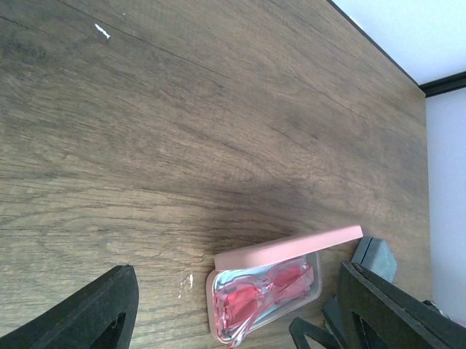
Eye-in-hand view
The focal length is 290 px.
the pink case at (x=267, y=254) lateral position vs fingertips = Right 24 mm
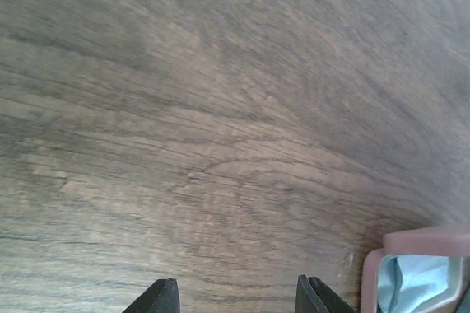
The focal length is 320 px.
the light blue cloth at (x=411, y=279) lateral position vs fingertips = Right 170 mm
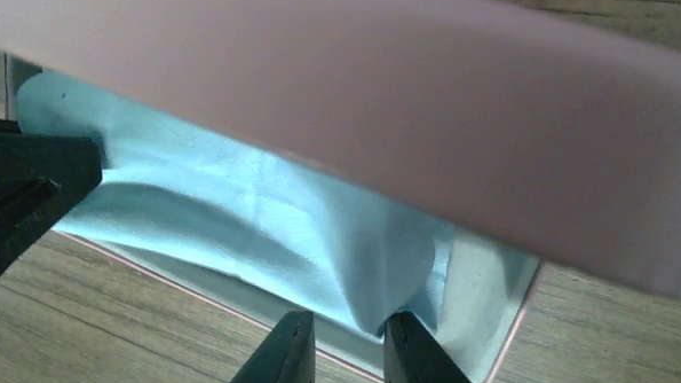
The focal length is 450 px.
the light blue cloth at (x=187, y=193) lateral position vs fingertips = Left 50 mm
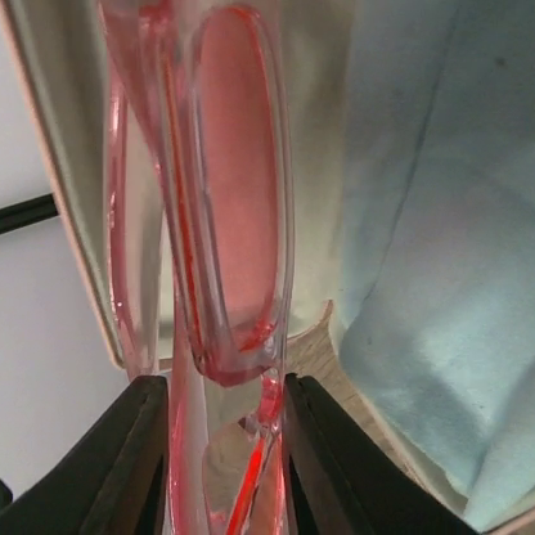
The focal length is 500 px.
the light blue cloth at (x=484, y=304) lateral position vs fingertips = Right 57 mm
